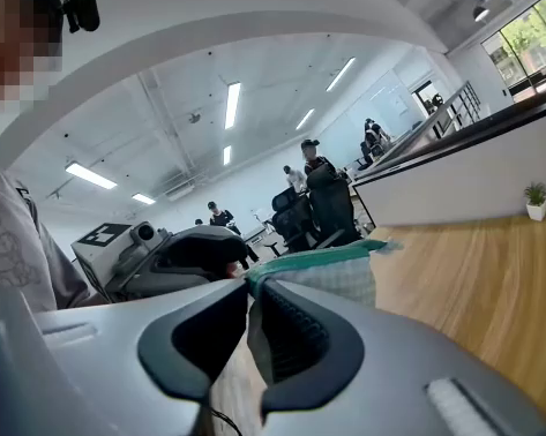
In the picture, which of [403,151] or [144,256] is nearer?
[144,256]

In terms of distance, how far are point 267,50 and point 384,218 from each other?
149.54 inches

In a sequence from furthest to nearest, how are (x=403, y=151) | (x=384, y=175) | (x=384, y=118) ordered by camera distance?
(x=384, y=118)
(x=403, y=151)
(x=384, y=175)

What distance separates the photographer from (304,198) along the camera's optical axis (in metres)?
1.869

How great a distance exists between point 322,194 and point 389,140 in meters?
3.794

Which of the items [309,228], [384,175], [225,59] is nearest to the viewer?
[384,175]

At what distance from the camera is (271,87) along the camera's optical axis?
3790mm

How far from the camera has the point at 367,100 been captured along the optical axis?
13.900 ft

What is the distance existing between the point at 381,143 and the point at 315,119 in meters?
2.953

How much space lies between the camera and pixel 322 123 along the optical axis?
5.770 meters

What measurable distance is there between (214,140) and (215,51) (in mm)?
2974

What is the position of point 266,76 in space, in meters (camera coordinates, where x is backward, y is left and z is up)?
(-3.336, 0.111, 3.327)

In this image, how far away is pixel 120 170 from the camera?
304.2cm

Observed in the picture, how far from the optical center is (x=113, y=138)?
216.9 cm

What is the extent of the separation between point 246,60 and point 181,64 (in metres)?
1.330

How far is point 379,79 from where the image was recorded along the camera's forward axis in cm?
358.6

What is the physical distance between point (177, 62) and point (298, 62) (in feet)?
9.886

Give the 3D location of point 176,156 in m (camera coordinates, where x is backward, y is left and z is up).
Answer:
(-4.057, 2.596, 1.622)

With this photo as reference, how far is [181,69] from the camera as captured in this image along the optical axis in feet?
6.574

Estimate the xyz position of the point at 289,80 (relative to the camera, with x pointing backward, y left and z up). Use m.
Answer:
(-3.897, -0.509, 3.733)

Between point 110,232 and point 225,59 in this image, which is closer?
point 110,232

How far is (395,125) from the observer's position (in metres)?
3.969

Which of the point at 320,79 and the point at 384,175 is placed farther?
the point at 320,79
